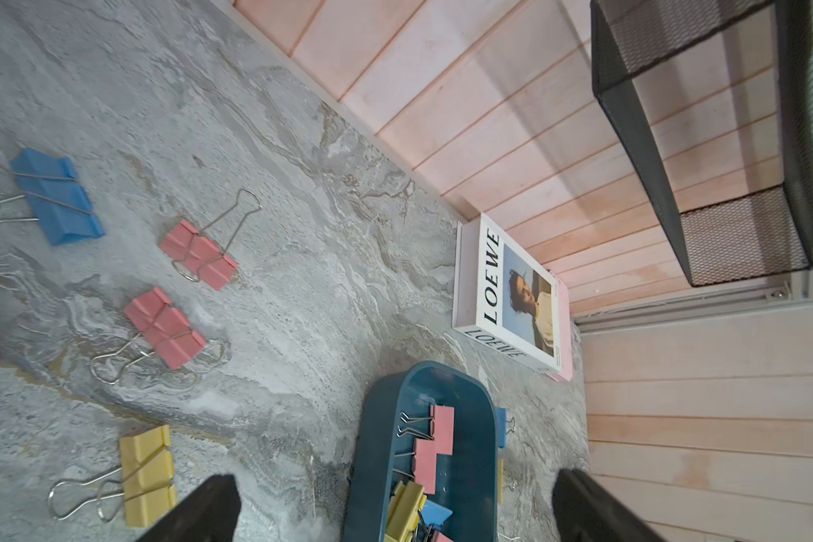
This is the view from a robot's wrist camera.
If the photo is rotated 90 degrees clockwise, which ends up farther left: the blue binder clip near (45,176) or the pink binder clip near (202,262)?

the pink binder clip

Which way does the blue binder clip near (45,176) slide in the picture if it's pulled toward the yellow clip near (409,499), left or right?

right

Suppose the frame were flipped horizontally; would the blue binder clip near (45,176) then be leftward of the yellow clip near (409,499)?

no

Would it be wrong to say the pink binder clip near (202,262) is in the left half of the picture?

no

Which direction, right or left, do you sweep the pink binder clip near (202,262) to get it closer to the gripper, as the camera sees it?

right

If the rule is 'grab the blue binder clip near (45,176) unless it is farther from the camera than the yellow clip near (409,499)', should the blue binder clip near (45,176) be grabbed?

yes

